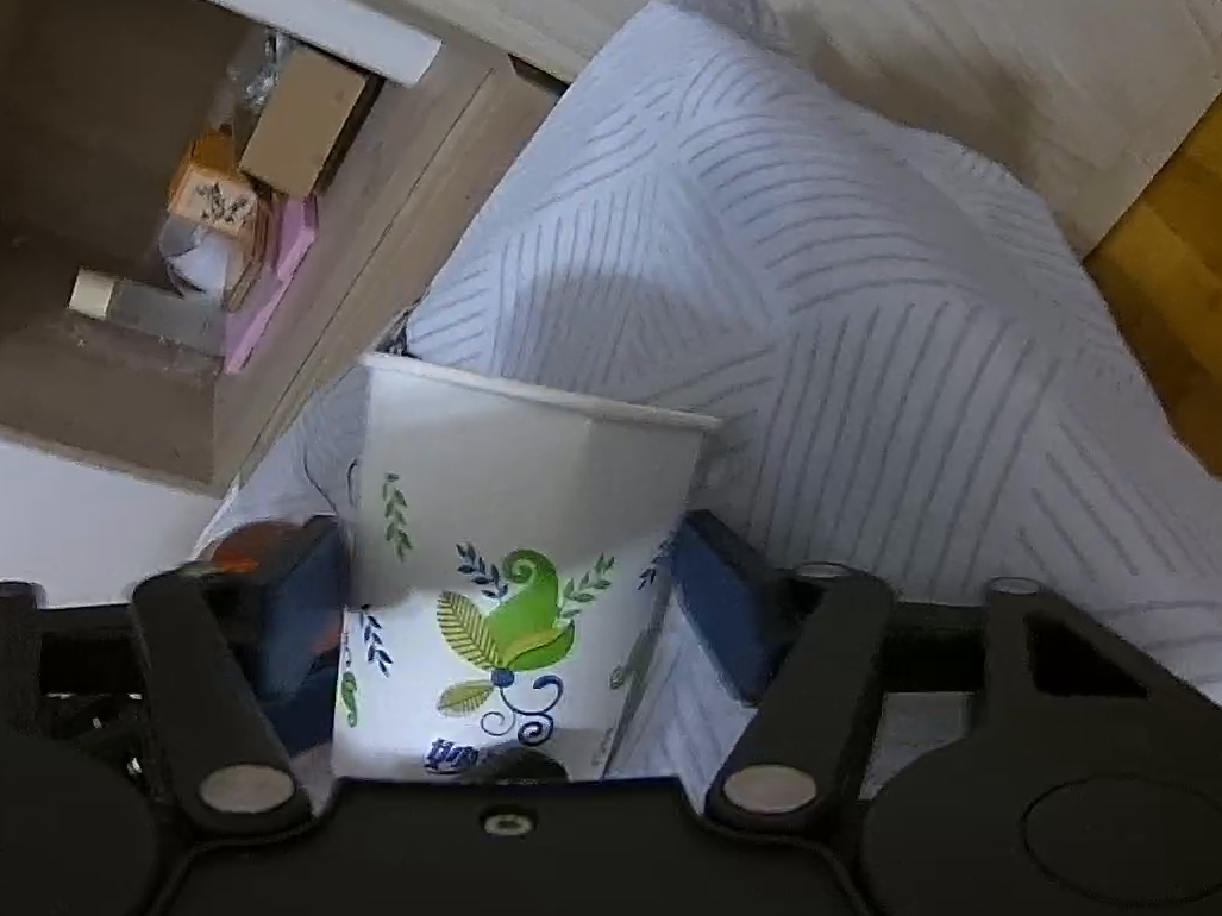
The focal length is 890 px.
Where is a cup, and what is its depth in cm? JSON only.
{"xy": [519, 558], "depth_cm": 11.8}
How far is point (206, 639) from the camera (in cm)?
8.0
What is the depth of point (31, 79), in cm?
73.2
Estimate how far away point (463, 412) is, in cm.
12.0
